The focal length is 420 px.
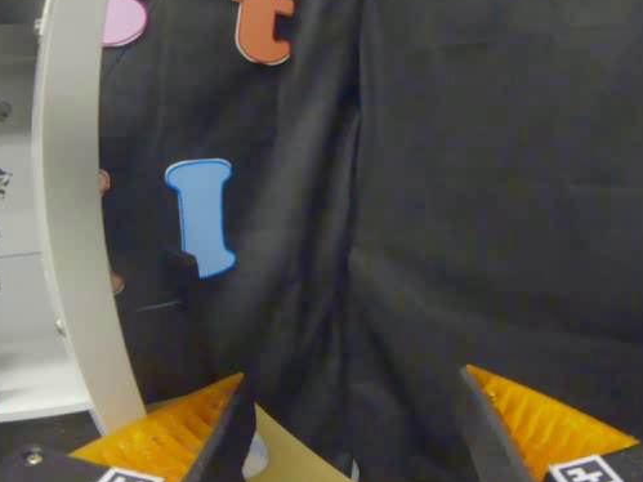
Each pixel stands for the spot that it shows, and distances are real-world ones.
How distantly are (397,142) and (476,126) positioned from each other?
0.694 ft

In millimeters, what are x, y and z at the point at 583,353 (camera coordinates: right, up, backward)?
(440, -231, -600)

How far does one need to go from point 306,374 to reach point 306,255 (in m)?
0.383

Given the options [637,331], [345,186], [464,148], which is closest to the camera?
[637,331]

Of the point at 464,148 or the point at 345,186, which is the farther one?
the point at 345,186

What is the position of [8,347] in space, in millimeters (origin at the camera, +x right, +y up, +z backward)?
(-527, -212, -544)

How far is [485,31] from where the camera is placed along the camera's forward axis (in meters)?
0.661

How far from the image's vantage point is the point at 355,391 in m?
1.081

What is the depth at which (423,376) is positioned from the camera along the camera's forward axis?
0.881 metres

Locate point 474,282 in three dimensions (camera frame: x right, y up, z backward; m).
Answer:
(0.292, -0.095, -0.771)

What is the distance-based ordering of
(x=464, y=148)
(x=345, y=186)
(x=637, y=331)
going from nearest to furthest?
1. (x=637, y=331)
2. (x=464, y=148)
3. (x=345, y=186)

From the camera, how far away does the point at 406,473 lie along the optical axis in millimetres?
988

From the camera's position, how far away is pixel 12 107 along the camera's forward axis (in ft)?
1.788

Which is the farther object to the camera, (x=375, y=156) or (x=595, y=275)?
(x=375, y=156)

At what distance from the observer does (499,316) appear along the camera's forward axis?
2.415 ft

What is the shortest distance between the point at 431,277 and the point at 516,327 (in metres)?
0.222

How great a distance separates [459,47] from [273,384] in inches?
40.50

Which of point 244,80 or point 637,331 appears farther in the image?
point 244,80

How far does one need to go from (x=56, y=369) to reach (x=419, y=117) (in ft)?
2.786

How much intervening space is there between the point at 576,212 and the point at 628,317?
218 millimetres

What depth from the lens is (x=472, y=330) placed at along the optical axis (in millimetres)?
776

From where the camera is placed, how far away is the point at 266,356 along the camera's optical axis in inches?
41.79

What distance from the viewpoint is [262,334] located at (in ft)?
3.448
